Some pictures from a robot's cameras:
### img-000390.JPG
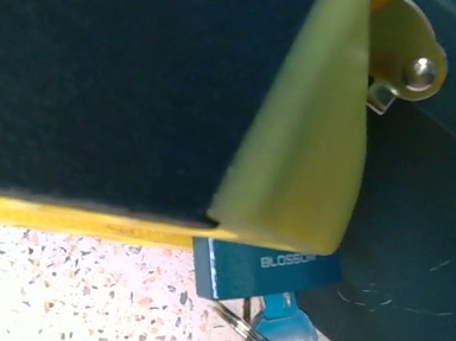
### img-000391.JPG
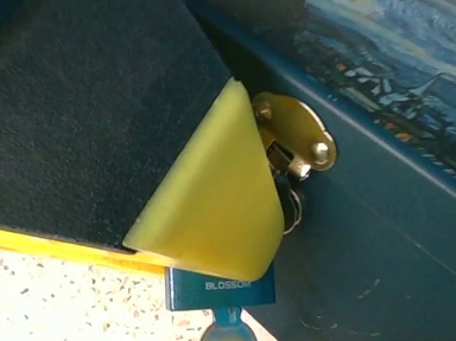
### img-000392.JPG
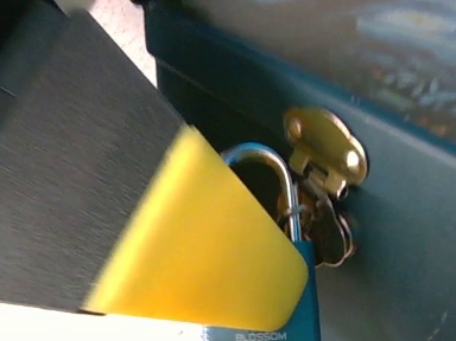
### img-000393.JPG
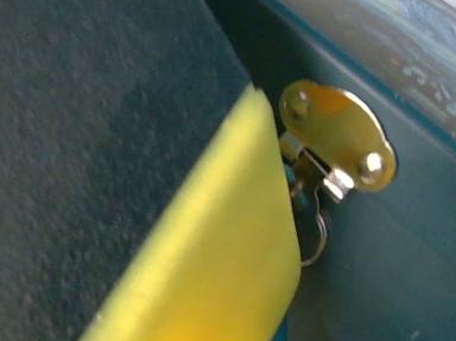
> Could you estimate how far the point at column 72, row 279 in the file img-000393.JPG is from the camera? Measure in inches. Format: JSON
{"estimate_in": 1.8}
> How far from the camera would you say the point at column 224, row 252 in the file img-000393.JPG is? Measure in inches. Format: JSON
{"estimate_in": 2.2}
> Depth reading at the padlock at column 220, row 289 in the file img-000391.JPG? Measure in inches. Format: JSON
{"estimate_in": 4.0}
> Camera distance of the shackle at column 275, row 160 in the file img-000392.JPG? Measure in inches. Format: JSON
{"estimate_in": 4.1}
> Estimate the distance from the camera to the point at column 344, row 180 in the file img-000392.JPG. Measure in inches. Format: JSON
{"estimate_in": 3.7}
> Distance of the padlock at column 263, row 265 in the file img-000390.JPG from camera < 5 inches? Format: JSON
{"estimate": true}
